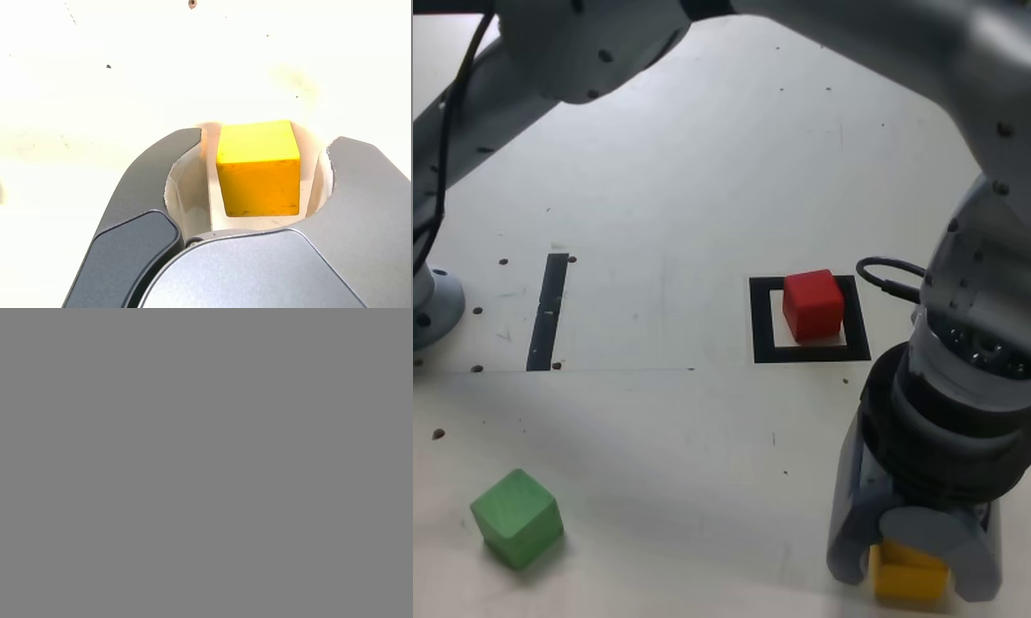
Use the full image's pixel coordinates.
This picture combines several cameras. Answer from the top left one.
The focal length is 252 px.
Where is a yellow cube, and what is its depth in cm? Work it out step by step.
Location: (260, 179)
Opposite edges: (217, 170), (300, 167)
Apparent size = sqrt((300 - 217)^2 + (170 - 167)^2) = 83 px
True size: about 3.8 cm
Distance = focal length * true size / apparent size = 252 * 3.8 / 83 = 11.5 cm
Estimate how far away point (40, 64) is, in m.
0.152
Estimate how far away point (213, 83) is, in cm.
14.3
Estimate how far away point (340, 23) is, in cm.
11.8
